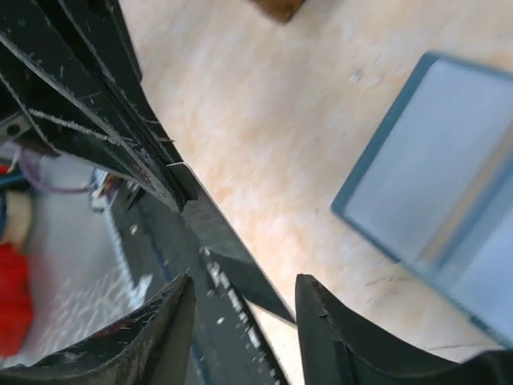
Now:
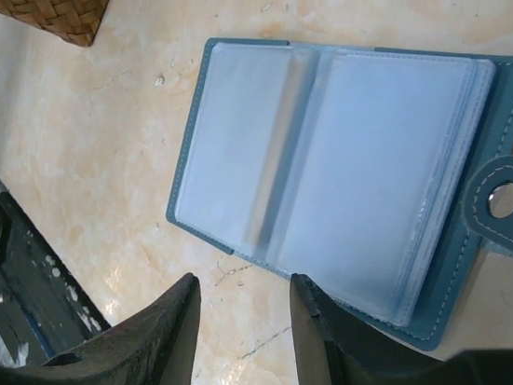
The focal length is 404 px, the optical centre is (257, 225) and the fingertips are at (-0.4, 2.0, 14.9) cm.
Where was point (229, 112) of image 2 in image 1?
[434, 132]
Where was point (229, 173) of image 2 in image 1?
[417, 190]
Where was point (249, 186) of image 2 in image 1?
[437, 209]
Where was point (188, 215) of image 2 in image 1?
[358, 216]
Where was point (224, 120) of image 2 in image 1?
[426, 138]
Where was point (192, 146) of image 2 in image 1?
[380, 152]
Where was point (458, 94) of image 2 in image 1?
out of view
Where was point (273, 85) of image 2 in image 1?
[497, 119]
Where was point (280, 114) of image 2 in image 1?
[496, 151]
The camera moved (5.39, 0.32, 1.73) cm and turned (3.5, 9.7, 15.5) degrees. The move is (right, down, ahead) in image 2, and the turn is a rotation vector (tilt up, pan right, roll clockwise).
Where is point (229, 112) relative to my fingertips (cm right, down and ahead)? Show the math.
Same point in image 1: (434, 132)
Lens distortion: small
Corrected for the turn = (434, 132) rotated by (-3.5, -9.7, -15.5) degrees = (331, 129)
Disparity in x = 331 - 229 = 102 px
Pixels from centre = 331 - 257 = 74 px
Depth = (focal length * move right - pixels from centre * move ahead) / disparity = (404 * 5.39 - 74 * 1.73) / 102 = (2177.56 - 128.02) / 102 = 2049.54 / 102 = 20.1 cm
Right of the camera = (x - centre x) * depth / focal length = (229 - 257) * 20.1 / 404 = -1.4 cm
Down from the camera = (y - centre y) * depth / focal length = (112 - 225) * 20.1 / 404 = -5.6 cm
From the fingertips = (right, down, depth) - fingertips = (-1.4, -5.6, 20.1) - (-0.4, 2.0, 14.9) = (-1.0, -7.6, 5.2) cm
Is that point where the fingertips would close? no
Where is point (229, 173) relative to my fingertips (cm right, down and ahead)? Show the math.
Same point in image 1: (417, 190)
Lens distortion: small
Corrected for the turn = (417, 190) rotated by (-3.5, -9.7, -15.5) degrees = (331, 185)
Disparity in x = 331 - 229 = 102 px
Pixels from centre = 331 - 257 = 74 px
Depth = (focal length * move right - pixels from centre * move ahead) / disparity = (404 * 5.39 - 74 * 1.73) / 102 = (2177.56 - 128.02) / 102 = 2049.54 / 102 = 20.1 cm
Right of the camera = (x - centre x) * depth / focal length = (229 - 257) * 20.1 / 404 = -1.4 cm
Down from the camera = (y - centre y) * depth / focal length = (173 - 225) * 20.1 / 404 = -2.6 cm
From the fingertips = (right, down, depth) - fingertips = (-1.4, -2.6, 20.1) - (-0.4, 2.0, 14.9) = (-1.0, -4.6, 5.2) cm
Is that point where the fingertips would close? no
